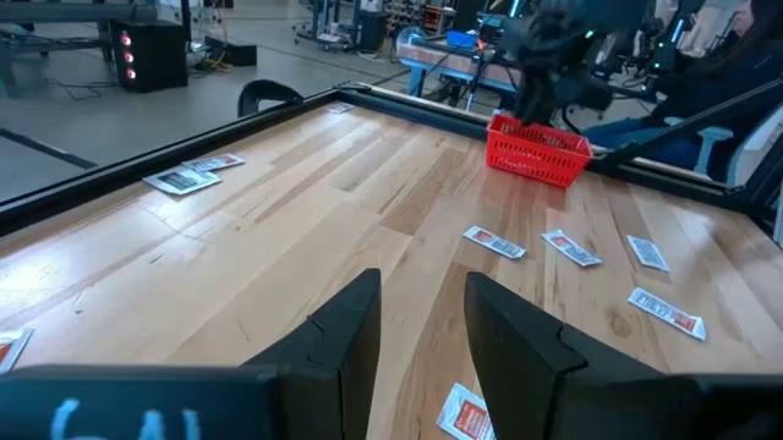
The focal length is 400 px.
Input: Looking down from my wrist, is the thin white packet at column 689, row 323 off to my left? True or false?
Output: false
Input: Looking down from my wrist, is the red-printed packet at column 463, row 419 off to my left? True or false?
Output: false
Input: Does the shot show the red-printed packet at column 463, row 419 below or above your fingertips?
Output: below
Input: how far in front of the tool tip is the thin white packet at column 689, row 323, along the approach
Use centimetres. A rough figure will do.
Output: around 21 centimetres
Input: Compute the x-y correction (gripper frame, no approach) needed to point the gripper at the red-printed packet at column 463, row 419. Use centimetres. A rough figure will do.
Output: 3 centimetres right, then 14 centimetres down
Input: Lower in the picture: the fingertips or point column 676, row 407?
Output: point column 676, row 407
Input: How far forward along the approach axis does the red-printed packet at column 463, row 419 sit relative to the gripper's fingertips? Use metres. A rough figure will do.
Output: around 0.09 metres
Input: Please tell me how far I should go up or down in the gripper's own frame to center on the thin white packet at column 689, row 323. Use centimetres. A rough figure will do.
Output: 15 centimetres down
